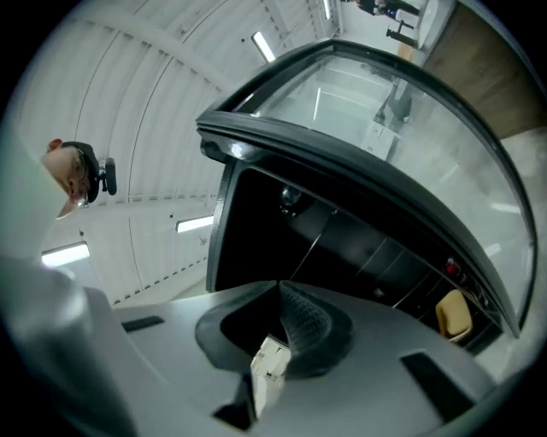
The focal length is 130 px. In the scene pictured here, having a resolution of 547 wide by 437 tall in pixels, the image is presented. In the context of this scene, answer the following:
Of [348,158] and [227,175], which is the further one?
[227,175]

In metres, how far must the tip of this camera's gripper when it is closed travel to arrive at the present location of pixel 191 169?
2.313

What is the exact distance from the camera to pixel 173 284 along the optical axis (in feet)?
7.200

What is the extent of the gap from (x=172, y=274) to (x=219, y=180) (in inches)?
94.03

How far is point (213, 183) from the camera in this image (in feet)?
7.640

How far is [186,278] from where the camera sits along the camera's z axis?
2.518 metres

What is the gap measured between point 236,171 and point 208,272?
230 mm

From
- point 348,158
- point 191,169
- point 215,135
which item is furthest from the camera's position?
point 191,169

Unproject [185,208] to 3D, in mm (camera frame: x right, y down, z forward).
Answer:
(-1652, -173, 2008)

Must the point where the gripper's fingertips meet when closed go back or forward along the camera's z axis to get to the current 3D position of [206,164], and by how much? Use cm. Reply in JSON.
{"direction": "forward", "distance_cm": 184.9}

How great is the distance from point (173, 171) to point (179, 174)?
0.106m

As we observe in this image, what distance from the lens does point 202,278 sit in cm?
304.8

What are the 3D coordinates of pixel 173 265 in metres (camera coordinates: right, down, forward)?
(-2.282, 1.019, 2.270)

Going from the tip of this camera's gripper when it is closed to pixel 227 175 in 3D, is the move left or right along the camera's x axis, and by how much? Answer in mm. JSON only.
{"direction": "left", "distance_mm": 66}

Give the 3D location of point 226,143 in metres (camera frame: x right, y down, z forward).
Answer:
(-0.050, -0.073, 0.110)

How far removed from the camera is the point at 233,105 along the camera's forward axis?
10.3 cm

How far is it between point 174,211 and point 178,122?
53.76 inches

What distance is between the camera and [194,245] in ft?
8.716

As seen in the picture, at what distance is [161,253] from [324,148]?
2.945 metres

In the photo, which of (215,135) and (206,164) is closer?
(215,135)

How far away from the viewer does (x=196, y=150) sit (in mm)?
1654

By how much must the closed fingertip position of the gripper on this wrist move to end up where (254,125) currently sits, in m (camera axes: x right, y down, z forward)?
(-0.011, -0.123, -0.024)

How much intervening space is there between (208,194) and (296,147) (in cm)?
271.6

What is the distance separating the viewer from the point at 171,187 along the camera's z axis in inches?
62.74

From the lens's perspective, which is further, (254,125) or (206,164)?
(206,164)

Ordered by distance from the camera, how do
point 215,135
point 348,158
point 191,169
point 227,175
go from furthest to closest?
point 191,169, point 227,175, point 215,135, point 348,158

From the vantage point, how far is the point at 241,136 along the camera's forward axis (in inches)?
3.58
